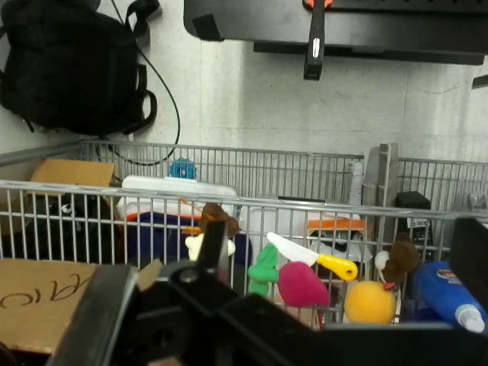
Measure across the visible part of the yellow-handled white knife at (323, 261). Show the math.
Actual span ≈ 12.4 cm
Edge pixels: (271, 242), (357, 274)
Span in pixels = sqrt((357 - 271)^2 + (274 - 242)^2) = 92 px
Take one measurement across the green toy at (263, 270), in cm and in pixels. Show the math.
Actual span ≈ 4.1 cm
Edge pixels: (248, 270), (276, 270)
Span in pixels = 276 - 248 = 28 px
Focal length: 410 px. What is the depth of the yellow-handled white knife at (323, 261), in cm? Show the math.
Depth = focal length * actual span / span in pixels = 410 * 12.4 / 92 = 55.3 cm
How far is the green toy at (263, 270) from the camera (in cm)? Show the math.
Depth = focal length * actual span / span in pixels = 410 * 4.1 / 28 = 60.0 cm
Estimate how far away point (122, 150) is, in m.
1.307
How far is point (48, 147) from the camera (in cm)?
109.1
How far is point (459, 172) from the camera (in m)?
1.144
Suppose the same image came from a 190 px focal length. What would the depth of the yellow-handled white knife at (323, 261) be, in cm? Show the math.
Depth = focal length * actual span / span in pixels = 190 * 12.4 / 92 = 25.6 cm
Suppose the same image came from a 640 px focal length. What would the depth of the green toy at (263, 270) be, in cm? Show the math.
Depth = focal length * actual span / span in pixels = 640 * 4.1 / 28 = 93.7 cm
